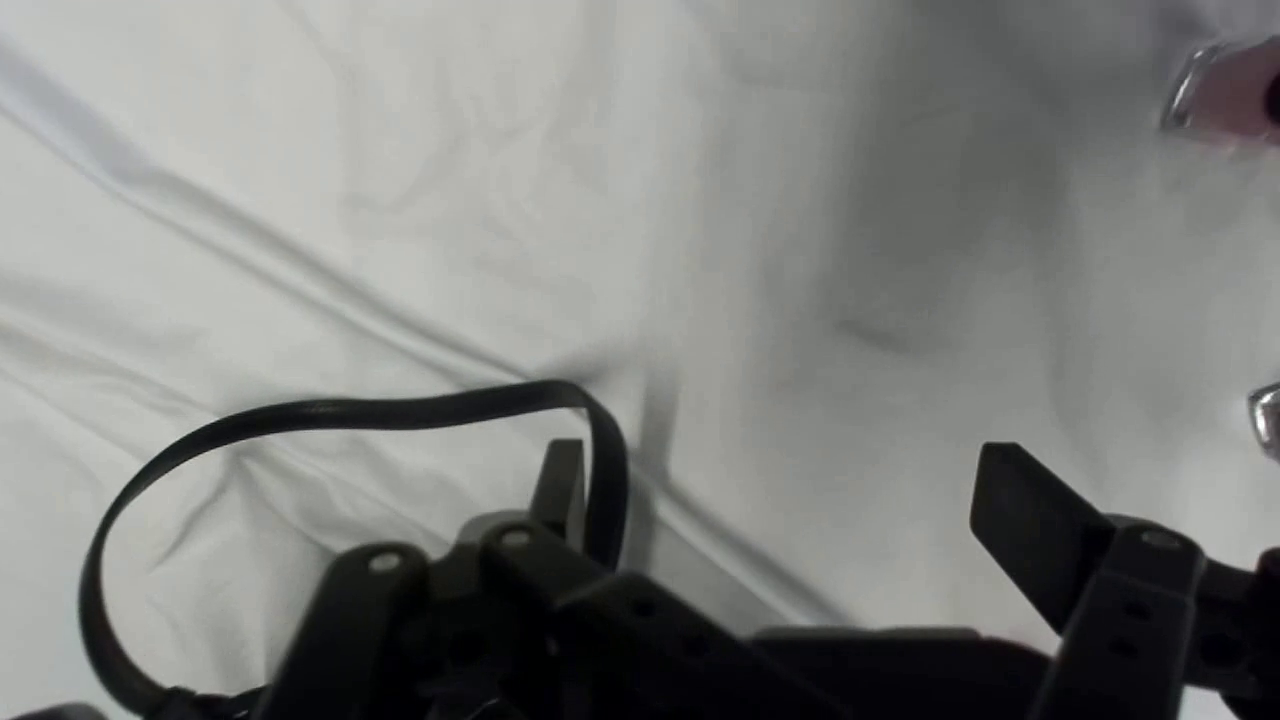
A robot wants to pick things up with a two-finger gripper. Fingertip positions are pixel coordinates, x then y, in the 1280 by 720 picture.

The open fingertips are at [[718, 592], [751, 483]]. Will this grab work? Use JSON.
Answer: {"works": false, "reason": "misses"}

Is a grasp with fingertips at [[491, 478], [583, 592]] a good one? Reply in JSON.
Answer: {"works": false, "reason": "misses"}

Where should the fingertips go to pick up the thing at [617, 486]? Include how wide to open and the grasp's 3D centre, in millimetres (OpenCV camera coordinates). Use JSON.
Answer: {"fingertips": [[581, 497], [654, 467]], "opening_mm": 33, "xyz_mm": [-10, 47, 292]}

